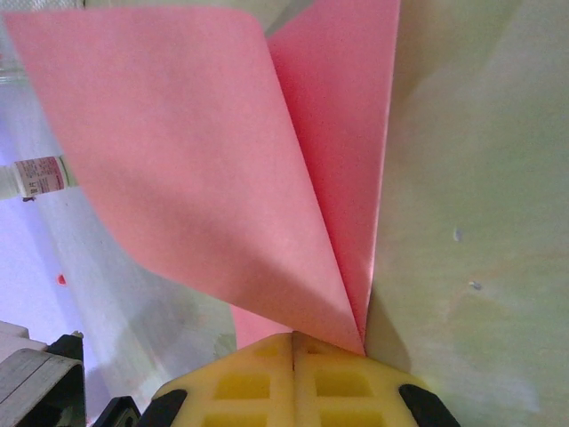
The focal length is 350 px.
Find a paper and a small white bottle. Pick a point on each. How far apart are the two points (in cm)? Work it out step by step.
Paper: at (179, 141), depth: about 7.9 cm
Small white bottle: at (28, 178), depth: about 26.4 cm
Gap across the image: about 17.5 cm
Depth gap = 26.4 - 7.9 = 18.5 cm
Total distance = sqrt(gap across the image^2 + depth gap^2) = sqrt(17.5^2 + 18.5^2) = 25.5 cm
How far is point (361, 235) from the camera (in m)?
0.067
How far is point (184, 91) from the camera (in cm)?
7.3
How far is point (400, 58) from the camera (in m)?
0.051
